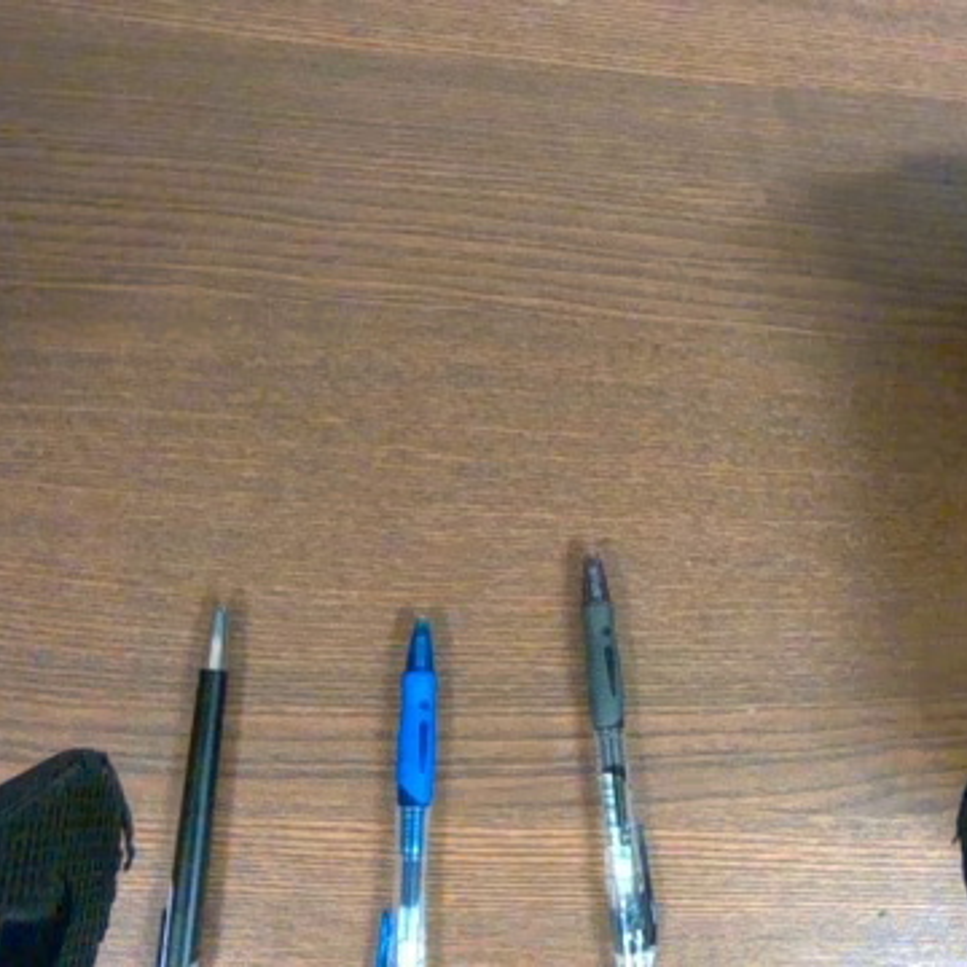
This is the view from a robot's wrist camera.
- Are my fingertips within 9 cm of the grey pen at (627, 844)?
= nope
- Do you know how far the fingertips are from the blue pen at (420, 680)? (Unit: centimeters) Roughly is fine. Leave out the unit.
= 19
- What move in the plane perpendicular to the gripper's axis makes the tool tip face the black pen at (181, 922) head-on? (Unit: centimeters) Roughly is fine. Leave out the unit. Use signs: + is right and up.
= -11, -16
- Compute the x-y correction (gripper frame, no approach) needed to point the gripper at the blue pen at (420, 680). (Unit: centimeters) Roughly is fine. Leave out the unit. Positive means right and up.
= -4, -11
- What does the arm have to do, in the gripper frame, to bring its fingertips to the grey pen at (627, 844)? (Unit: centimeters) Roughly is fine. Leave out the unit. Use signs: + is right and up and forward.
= 2, -15, 13
